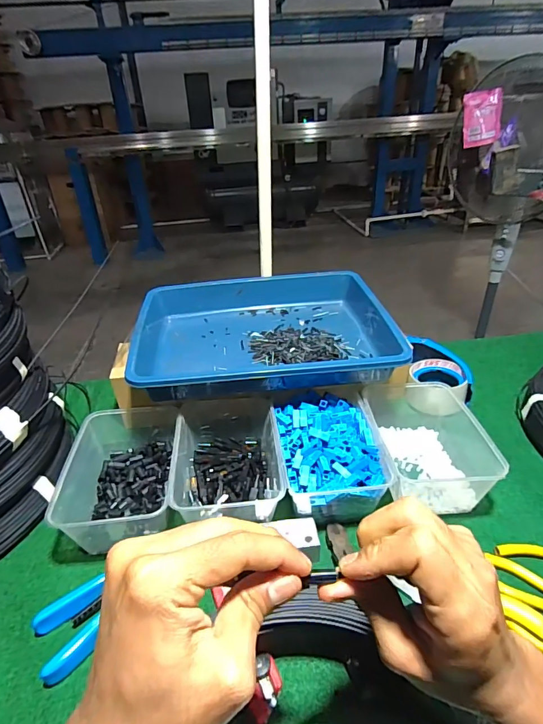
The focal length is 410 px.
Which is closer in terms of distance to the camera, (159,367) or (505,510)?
(505,510)

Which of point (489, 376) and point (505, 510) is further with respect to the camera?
point (489, 376)

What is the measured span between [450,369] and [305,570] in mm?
493

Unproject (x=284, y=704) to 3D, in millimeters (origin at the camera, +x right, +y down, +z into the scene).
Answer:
(10, 270, 318)

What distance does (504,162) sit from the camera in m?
0.674

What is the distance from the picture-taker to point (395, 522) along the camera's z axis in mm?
207

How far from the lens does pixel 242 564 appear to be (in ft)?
0.613

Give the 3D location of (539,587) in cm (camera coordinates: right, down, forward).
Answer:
(25.0, 21.0, 38.3)

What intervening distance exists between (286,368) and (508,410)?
1.086ft

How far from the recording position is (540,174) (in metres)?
0.687

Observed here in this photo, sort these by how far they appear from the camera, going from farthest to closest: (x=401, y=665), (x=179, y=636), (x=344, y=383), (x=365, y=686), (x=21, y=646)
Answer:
1. (x=344, y=383)
2. (x=21, y=646)
3. (x=365, y=686)
4. (x=401, y=665)
5. (x=179, y=636)

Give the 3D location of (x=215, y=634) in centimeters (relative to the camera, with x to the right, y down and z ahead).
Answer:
(-2.5, 12.0, 17.9)

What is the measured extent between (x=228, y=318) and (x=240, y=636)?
1.791ft

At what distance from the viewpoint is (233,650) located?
0.174 meters

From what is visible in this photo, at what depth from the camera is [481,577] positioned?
0.651 feet

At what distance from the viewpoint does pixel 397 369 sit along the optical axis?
62.6 centimetres

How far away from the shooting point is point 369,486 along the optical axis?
432mm

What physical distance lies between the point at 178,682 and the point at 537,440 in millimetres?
539

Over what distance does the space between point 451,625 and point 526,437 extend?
1.507 ft

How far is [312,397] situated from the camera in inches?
21.28

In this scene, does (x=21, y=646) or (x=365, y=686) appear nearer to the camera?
(x=365, y=686)

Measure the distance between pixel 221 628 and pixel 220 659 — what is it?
14mm

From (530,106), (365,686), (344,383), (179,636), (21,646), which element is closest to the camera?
(179,636)
